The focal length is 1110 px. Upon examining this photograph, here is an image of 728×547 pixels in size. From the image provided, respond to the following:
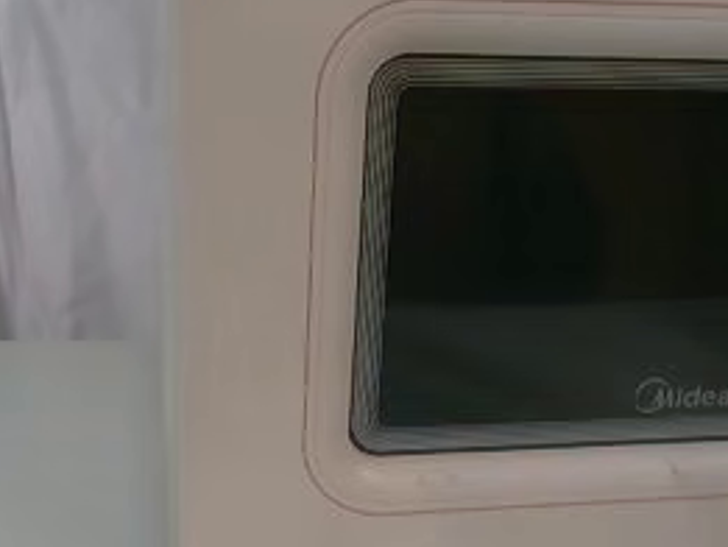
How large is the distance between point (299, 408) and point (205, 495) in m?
0.040

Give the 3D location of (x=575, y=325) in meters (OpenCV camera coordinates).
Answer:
(0.067, 0.017, 0.354)

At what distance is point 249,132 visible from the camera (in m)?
0.299

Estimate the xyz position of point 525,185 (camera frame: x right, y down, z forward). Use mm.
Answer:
(48, -26, 333)

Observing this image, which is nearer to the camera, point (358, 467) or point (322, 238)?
point (322, 238)

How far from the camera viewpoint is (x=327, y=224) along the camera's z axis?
31.6 centimetres

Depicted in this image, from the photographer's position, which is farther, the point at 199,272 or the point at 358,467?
the point at 358,467

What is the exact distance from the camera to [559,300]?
0.350 metres

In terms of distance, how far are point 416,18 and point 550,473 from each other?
0.155 metres

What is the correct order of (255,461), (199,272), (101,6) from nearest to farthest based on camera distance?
(199,272), (255,461), (101,6)

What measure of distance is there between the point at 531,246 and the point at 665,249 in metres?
0.045

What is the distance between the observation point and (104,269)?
68.1cm

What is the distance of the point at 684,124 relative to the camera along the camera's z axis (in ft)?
1.108

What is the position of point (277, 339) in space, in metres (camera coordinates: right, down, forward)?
(-0.025, 0.019, 0.323)

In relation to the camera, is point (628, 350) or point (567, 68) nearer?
point (567, 68)

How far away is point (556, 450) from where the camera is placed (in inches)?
14.40

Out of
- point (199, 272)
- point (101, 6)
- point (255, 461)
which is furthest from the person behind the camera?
point (101, 6)

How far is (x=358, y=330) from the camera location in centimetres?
33.3

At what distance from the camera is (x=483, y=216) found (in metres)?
0.333

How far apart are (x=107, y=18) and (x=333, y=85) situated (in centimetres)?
37.9

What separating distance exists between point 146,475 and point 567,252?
0.226 meters

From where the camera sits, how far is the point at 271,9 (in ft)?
0.950

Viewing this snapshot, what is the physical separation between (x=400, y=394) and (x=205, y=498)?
69 mm
